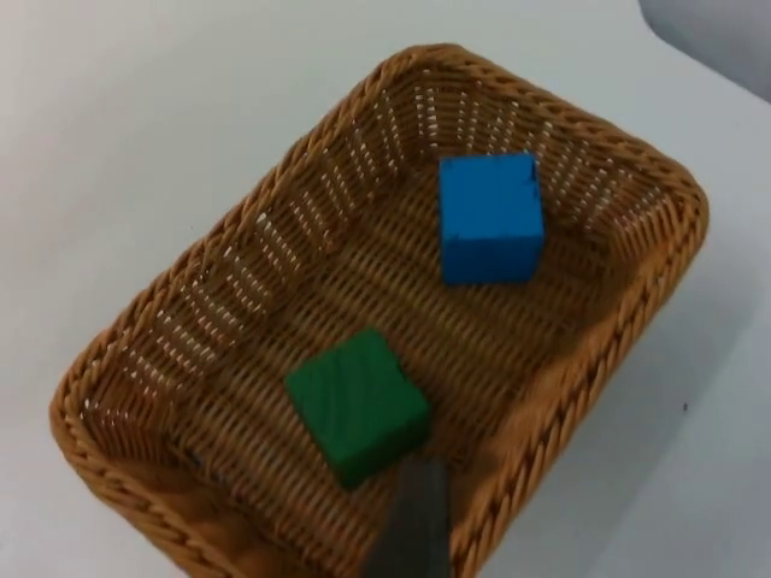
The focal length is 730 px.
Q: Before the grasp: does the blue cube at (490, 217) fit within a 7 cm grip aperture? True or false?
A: true
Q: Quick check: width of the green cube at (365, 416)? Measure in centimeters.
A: Maybe 4.8 cm.
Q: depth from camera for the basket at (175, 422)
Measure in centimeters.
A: It's roughly 37.3 cm from the lens.
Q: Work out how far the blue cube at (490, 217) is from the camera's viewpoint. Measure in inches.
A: Estimated at 14.2 in.
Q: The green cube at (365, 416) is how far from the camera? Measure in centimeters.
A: 31.9 cm.
